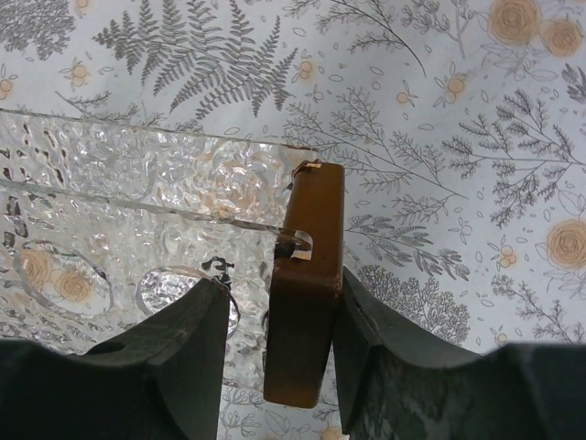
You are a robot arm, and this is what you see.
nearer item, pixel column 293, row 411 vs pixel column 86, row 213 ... Pixel column 86, row 213.
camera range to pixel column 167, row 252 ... 12.4cm.
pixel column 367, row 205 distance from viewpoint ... 32.0cm.
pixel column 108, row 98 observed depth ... 31.1cm.
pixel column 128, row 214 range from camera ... 11.9cm.
